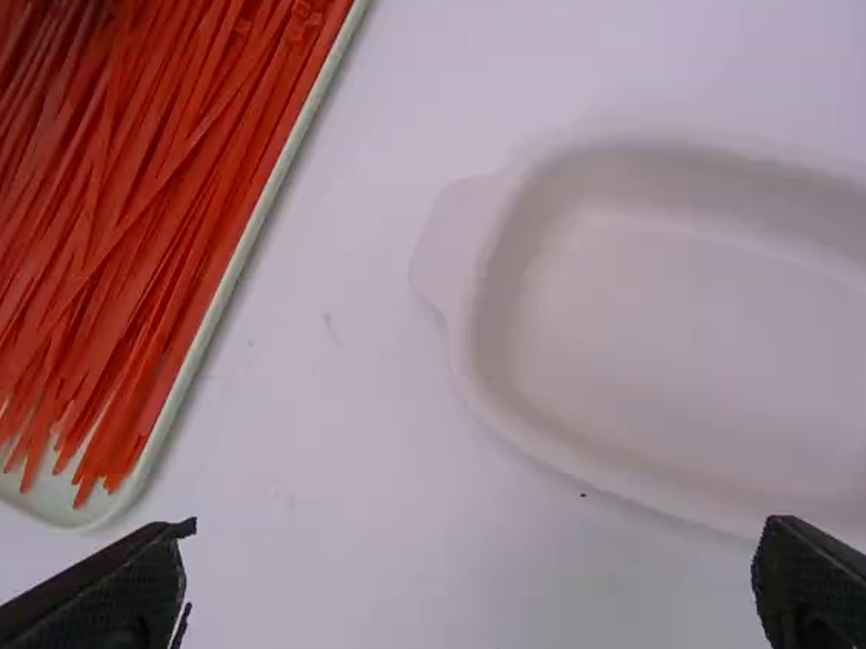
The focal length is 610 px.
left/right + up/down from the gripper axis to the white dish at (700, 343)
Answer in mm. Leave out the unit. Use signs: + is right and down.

97, 43

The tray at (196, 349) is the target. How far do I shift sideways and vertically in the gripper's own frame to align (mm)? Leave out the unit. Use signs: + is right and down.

-133, 61

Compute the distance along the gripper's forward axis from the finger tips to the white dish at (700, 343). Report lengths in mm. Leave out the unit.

158

